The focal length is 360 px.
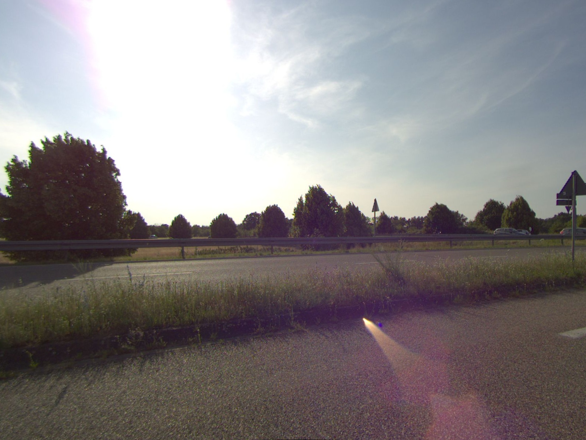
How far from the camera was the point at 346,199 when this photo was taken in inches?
1610

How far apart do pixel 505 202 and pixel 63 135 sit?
7404cm

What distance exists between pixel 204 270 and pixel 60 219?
9635mm

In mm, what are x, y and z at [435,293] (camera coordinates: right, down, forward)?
(2725, 1348, 6771)

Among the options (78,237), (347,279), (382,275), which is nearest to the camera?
(347,279)

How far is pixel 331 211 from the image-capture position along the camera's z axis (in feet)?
92.6

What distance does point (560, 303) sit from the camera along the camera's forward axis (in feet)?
21.3

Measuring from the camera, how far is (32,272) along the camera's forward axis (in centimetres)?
942

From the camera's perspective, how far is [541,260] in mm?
9819

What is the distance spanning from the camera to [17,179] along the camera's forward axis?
15.8 meters

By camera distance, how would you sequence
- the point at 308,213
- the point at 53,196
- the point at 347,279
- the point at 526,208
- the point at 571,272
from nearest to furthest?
1. the point at 347,279
2. the point at 571,272
3. the point at 53,196
4. the point at 308,213
5. the point at 526,208

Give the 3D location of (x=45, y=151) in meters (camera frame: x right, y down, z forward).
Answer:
(-10.64, -2.83, 15.90)

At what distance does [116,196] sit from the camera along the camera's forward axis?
16.7 meters

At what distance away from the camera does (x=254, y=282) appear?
6078mm

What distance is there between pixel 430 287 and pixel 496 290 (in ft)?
5.26

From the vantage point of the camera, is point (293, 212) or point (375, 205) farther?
point (293, 212)

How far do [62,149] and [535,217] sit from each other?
76052 mm

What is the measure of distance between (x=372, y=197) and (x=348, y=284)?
14.7 metres

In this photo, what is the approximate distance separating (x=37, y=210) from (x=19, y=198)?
872mm

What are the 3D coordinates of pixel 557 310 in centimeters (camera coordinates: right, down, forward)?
(459, 149, 610)

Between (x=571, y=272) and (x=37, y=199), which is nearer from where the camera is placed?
(x=571, y=272)

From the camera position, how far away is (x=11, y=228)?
14562 millimetres
